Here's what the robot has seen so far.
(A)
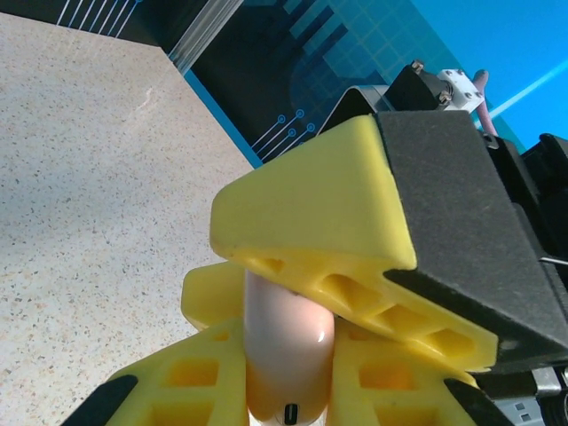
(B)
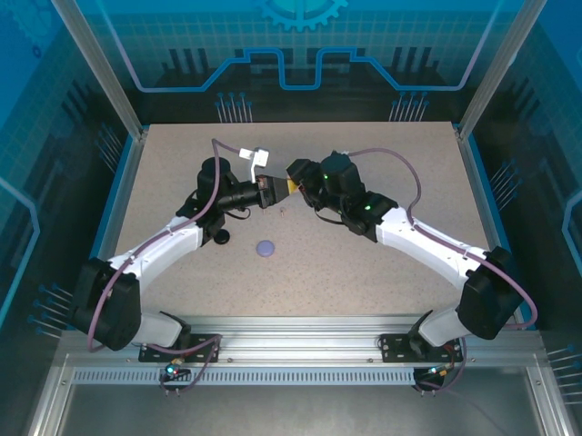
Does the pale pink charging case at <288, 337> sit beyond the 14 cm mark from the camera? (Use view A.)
No.
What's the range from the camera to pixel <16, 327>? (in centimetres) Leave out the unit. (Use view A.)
27.1
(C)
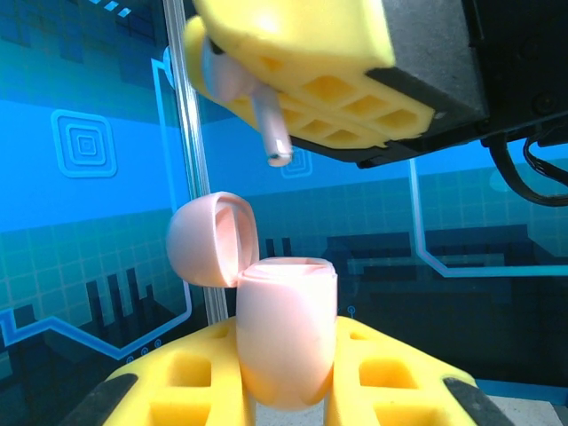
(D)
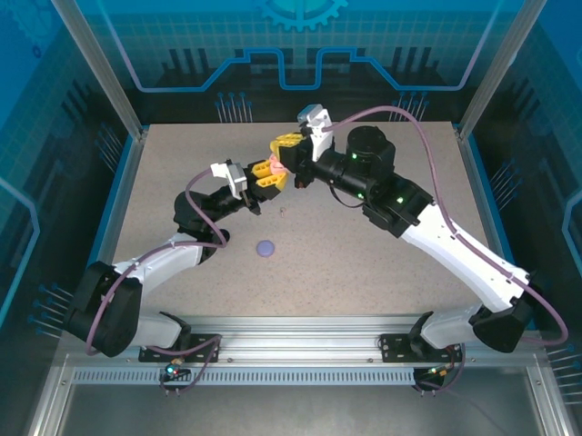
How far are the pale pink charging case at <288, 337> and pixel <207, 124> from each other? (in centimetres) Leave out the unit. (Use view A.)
66.0
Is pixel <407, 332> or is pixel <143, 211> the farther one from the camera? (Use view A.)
pixel <143, 211>
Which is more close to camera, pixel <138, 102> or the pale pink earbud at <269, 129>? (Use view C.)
pale pink earbud at <269, 129>
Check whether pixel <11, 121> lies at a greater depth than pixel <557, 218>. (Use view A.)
Yes.
